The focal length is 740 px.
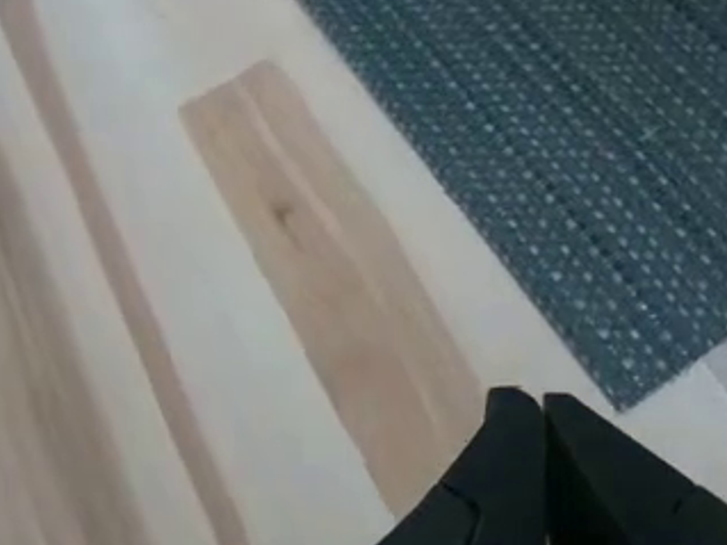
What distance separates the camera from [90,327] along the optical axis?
0.795ft

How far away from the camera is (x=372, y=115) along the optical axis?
0.245 m

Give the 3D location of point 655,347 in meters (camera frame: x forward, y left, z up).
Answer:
(0.189, -0.078, -0.020)

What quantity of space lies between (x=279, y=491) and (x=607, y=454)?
139 millimetres

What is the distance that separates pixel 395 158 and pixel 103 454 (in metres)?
0.122

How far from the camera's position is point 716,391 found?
0.591 feet

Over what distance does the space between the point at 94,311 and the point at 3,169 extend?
72 mm

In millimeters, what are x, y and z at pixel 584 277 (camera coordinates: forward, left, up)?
(203, -62, -1)

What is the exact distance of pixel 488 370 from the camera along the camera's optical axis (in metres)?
0.200

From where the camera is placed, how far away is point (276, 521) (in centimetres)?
20.1

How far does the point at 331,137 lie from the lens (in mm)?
246

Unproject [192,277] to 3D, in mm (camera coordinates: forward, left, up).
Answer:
(239, 52, -2)

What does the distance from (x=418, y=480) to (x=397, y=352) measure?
0.036m

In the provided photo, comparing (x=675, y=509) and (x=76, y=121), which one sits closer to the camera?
(x=675, y=509)

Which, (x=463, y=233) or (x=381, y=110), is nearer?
(x=463, y=233)

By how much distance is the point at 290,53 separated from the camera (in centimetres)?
26.5

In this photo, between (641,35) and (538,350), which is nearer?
(538,350)

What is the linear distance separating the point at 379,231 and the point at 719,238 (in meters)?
0.099

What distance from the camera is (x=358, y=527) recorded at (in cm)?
19.3

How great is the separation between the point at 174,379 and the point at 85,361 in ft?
0.101

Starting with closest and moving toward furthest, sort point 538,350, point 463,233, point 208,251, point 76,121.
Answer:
point 538,350
point 463,233
point 208,251
point 76,121

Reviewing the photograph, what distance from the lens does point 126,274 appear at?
0.809 feet

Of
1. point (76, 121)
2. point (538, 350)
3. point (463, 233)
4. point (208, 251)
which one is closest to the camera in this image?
point (538, 350)
